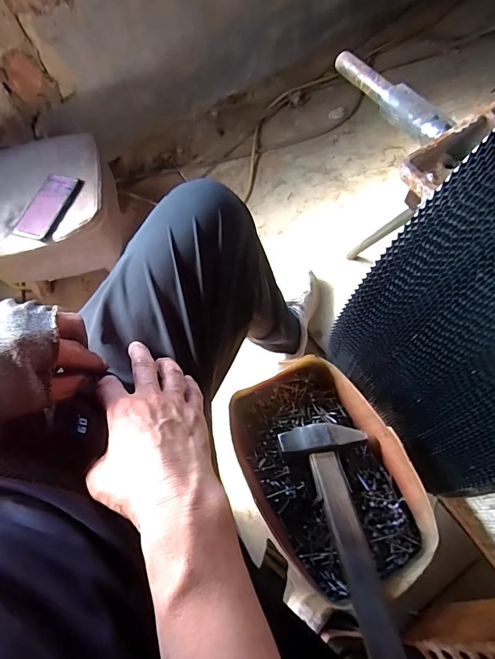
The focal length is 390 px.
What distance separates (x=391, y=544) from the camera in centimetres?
36.3

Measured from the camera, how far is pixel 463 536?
0.716m

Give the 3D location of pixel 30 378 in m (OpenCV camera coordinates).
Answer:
(-0.166, 0.038, 0.298)

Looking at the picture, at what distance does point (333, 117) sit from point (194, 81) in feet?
1.324

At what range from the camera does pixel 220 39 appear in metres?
1.100

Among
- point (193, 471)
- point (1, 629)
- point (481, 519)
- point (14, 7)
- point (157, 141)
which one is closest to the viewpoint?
point (1, 629)

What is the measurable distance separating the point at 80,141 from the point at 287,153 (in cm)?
55.4

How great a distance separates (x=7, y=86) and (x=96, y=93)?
0.663 ft

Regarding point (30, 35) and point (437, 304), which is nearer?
point (437, 304)

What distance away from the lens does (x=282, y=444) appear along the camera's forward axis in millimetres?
371

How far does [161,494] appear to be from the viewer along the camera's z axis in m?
0.260

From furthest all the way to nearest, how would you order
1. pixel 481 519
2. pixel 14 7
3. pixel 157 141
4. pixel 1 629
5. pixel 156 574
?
1. pixel 157 141
2. pixel 14 7
3. pixel 481 519
4. pixel 156 574
5. pixel 1 629

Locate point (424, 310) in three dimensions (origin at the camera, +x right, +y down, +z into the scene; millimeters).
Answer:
(137, -15, 307)

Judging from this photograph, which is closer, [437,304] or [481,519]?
[437,304]

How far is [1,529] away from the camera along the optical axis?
0.790ft

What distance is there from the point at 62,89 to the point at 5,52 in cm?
13.4

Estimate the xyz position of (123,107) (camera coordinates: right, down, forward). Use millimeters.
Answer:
(-336, -602, 1041)

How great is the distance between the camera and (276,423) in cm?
39.6

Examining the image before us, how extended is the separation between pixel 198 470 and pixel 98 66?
1045mm

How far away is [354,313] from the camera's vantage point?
37.1 cm

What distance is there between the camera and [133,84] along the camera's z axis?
3.282 feet

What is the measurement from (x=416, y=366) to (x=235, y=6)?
3.793 ft

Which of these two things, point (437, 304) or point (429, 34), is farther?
point (429, 34)
